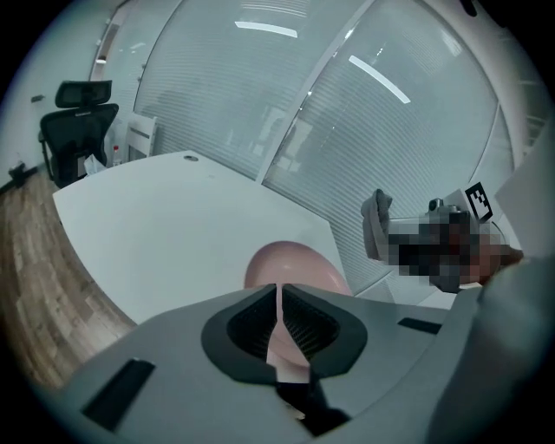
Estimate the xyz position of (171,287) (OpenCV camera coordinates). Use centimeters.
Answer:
(-15.9, 9.7, 14.9)

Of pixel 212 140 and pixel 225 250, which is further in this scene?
pixel 212 140

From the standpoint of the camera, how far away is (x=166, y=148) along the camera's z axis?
54.3cm

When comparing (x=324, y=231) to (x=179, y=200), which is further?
(x=324, y=231)

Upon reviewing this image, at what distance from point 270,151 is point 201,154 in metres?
0.35

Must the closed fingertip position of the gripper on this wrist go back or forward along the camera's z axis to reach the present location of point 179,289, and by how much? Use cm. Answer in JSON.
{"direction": "forward", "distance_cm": 4.4}

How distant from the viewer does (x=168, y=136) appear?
1.668 ft

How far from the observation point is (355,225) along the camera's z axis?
2.063 feet

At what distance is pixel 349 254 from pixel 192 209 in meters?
0.81

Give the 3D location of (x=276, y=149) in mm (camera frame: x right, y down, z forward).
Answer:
(-14, -302, 505)

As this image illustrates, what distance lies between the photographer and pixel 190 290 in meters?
0.16

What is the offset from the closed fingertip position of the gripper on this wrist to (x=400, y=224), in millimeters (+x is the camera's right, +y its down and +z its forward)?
(152, -50, 28)

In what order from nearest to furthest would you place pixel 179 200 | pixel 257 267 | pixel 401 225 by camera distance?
pixel 401 225
pixel 257 267
pixel 179 200

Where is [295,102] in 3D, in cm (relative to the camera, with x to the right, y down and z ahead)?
(6.1, -46.0, 40.1)

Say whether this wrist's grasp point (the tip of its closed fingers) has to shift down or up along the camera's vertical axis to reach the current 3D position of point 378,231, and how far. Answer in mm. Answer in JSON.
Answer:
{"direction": "up", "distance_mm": 41}

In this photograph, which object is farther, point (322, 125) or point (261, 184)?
point (261, 184)

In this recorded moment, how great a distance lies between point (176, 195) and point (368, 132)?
0.71 meters

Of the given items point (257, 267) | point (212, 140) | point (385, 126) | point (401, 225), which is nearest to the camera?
point (401, 225)

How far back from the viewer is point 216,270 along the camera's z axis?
20.9cm

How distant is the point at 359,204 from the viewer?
1.883ft

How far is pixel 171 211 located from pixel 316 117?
1.893ft

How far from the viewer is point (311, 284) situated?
275 millimetres

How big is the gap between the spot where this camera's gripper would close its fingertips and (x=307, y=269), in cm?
20.4

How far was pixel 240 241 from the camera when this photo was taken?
0.941 ft

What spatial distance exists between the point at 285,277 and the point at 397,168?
0.67 m

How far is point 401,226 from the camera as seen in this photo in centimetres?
13.7

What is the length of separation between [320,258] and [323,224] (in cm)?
29.8
